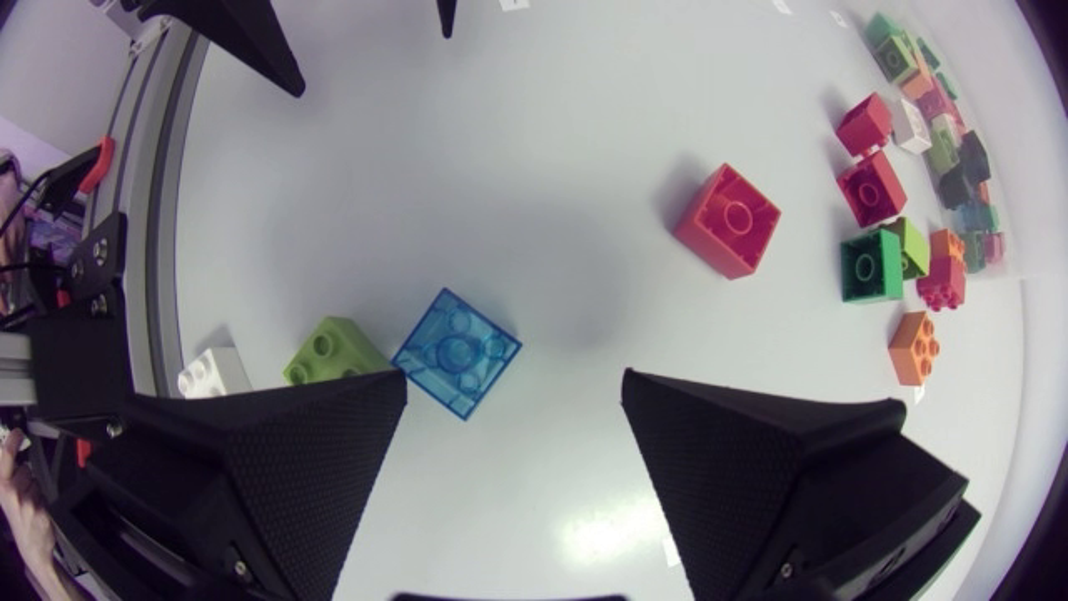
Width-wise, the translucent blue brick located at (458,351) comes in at 3.1 cm.
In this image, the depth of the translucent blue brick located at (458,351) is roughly 11.9 cm.
